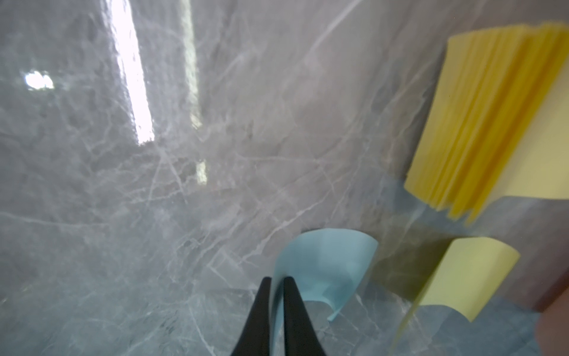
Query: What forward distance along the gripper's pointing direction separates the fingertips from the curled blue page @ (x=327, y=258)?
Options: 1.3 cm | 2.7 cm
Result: 1.3 cm
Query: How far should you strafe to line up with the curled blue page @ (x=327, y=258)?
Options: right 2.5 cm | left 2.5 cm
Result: right 2.5 cm
